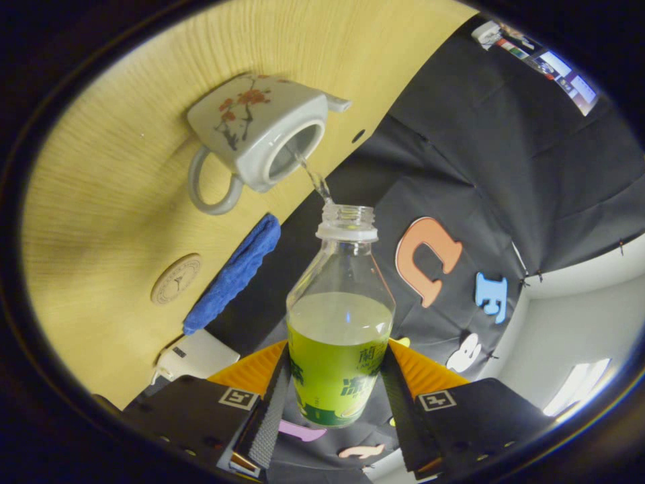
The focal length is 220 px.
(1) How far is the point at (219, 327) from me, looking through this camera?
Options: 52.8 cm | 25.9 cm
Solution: 52.8 cm
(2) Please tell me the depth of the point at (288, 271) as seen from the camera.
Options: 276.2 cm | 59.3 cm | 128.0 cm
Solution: 59.3 cm
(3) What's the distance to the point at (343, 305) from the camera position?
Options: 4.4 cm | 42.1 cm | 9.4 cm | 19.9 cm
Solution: 9.4 cm
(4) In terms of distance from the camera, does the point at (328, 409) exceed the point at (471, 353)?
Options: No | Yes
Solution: No
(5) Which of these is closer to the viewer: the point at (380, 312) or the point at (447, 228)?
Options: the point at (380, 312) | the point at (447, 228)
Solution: the point at (380, 312)
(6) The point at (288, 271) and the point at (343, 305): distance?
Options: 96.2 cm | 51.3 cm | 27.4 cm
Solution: 51.3 cm
